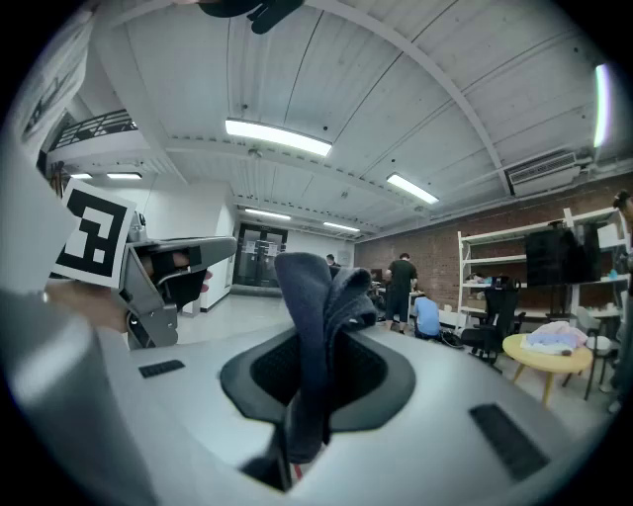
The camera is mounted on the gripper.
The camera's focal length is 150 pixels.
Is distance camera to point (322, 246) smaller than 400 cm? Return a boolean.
False
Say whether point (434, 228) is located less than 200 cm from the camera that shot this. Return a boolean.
False
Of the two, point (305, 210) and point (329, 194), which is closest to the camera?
point (329, 194)
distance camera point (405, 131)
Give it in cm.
147
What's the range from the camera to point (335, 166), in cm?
243
